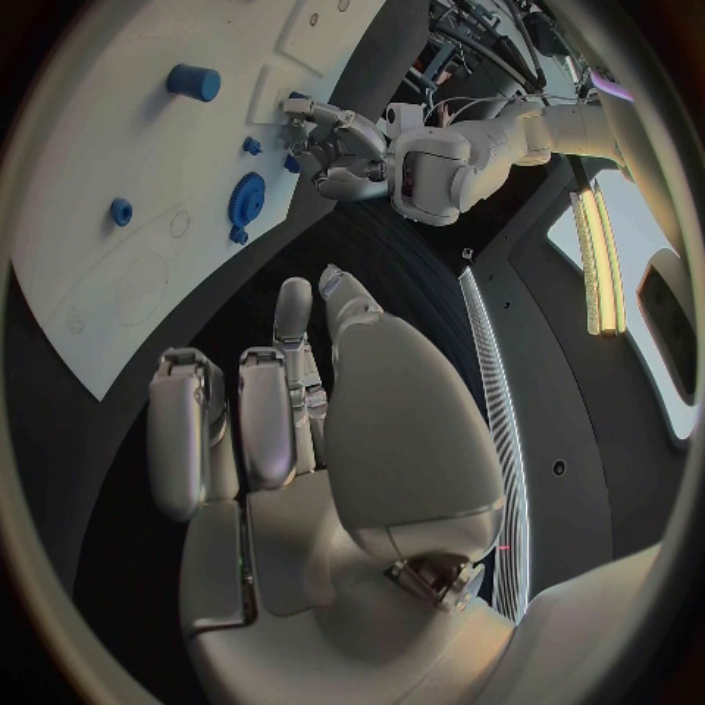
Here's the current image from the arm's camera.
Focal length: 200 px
Question: Is the surface at (476, 342) or the surface at (495, 395) the nearer one? Tell me briefly.
Answer: That would be the surface at (495, 395).

Question: For this image, determine the depth of the surface at (503, 400). I need it in feet. Tell me briefly.
Answer: 3.9 feet from the camera.

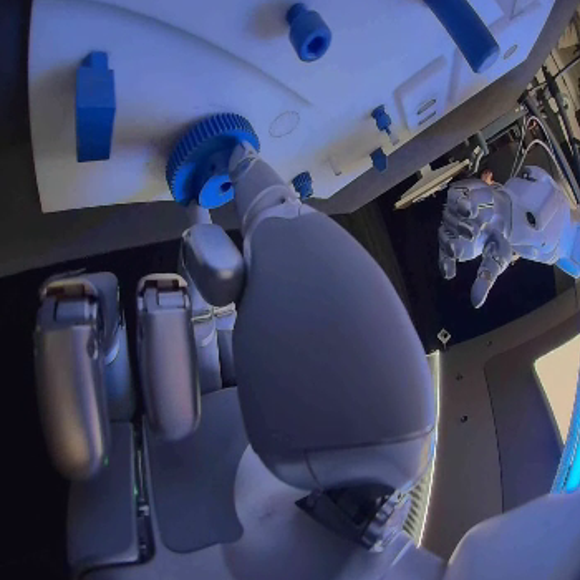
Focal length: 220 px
Question: For this image, determine the depth of the surface at (138, 171). I need it in feet. Tell me briefly.
Answer: 0.3 feet from the camera.

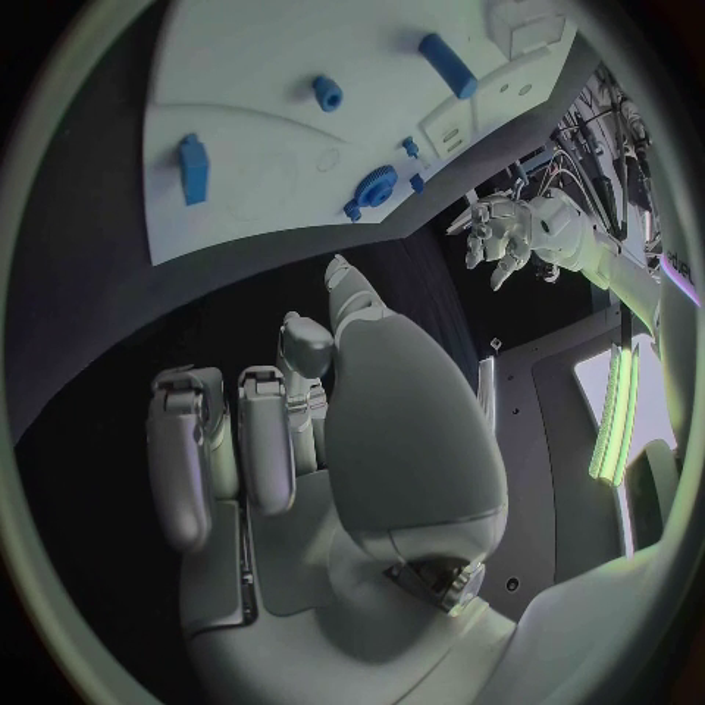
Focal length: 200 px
Question: For this image, determine the depth of the surface at (309, 212). I need it in feet. Tell me briefly.
Answer: 0.7 feet from the camera.

